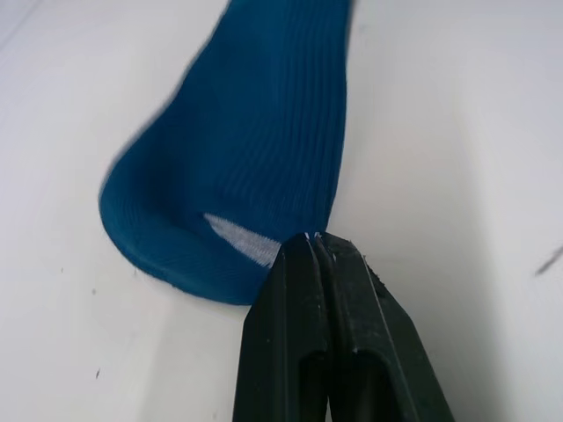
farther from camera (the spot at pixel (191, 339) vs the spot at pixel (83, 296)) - the spot at pixel (83, 296)
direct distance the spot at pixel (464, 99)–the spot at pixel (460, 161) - 1 inch
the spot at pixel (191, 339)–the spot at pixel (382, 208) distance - 3 inches
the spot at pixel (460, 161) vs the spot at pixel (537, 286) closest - the spot at pixel (537, 286)
